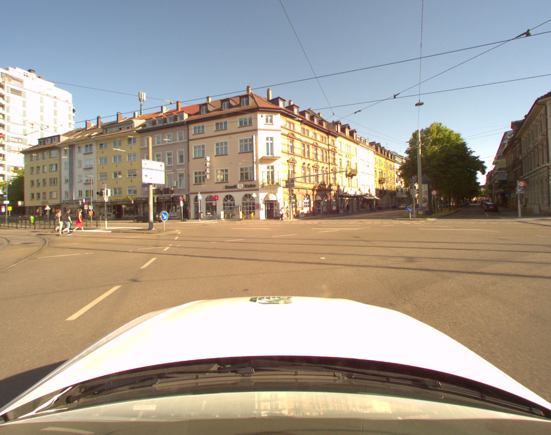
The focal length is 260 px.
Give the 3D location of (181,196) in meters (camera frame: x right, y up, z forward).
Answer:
(-12.46, 2.76, 33.63)

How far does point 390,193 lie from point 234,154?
5761cm

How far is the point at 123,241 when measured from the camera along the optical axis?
470 inches

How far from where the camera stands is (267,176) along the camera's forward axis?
3363 centimetres

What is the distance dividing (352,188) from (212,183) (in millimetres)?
30321

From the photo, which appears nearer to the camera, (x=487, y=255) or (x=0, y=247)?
(x=487, y=255)

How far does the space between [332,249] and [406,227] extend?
930cm

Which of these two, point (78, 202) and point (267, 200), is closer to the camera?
point (267, 200)

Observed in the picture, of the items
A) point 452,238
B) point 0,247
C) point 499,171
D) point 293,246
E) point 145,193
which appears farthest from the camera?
point 499,171

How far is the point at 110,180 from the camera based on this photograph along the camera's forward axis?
4344 centimetres

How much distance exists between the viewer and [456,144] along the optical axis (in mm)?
35944

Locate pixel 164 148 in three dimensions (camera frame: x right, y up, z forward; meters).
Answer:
(-17.39, 10.57, 38.88)

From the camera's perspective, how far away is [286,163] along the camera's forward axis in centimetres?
3516

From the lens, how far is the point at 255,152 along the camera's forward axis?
109ft

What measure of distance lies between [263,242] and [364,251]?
408 centimetres

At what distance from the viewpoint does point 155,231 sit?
16.3 metres

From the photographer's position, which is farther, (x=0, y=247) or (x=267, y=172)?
(x=267, y=172)

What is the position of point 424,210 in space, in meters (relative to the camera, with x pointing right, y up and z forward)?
(17.30, 0.84, 30.52)

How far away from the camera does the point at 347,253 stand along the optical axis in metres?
7.77

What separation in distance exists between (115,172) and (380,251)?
47.6 metres

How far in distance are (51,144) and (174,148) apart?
107 ft

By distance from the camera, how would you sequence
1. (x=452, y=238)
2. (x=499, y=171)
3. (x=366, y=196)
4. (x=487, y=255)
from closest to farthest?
1. (x=487, y=255)
2. (x=452, y=238)
3. (x=366, y=196)
4. (x=499, y=171)

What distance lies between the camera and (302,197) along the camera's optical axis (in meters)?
38.5
